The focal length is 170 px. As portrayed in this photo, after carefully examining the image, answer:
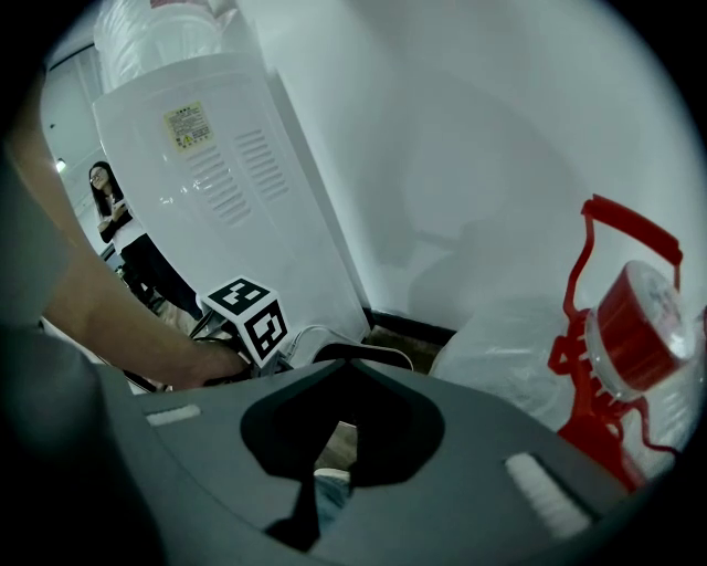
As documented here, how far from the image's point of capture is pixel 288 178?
246 millimetres

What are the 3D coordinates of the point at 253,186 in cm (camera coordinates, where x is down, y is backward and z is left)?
(-14.1, -20.8, 15.1)

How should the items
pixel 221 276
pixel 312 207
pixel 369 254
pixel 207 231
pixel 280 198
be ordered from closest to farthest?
pixel 207 231
pixel 221 276
pixel 280 198
pixel 312 207
pixel 369 254

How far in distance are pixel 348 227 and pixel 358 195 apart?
0.257 feet

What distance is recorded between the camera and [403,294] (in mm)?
396

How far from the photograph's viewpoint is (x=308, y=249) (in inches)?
12.24

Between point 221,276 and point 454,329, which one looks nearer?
point 221,276

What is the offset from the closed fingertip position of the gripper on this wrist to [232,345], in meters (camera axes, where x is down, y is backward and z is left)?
(0.015, -0.037, 0.119)

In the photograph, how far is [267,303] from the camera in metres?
0.16

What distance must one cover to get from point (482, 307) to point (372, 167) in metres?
0.33

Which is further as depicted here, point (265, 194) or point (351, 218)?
point (351, 218)

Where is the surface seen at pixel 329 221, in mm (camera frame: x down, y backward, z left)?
(-122, -334, 51)

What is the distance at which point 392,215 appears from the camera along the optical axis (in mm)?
276

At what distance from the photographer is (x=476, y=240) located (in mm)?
222

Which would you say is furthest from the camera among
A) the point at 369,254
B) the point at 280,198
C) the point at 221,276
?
the point at 369,254

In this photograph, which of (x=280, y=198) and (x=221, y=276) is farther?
(x=280, y=198)

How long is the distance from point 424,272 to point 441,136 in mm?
234

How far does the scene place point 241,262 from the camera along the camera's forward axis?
226 mm

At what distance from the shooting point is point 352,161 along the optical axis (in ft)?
0.80

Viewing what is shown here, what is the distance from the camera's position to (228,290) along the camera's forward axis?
0.16 m

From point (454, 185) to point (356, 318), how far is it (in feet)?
1.31

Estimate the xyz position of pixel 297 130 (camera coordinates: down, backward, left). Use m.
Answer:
(-0.266, -0.230, 0.101)

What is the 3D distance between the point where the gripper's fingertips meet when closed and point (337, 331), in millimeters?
343

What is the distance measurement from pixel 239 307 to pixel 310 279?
19.2 centimetres

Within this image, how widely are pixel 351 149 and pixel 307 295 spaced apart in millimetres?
282

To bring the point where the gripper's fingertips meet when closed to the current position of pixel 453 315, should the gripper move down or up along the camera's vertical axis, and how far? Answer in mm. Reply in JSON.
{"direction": "down", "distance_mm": 29}

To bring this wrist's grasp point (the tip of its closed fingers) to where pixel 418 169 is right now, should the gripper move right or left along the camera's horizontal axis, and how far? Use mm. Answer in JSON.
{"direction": "right", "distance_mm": 97}
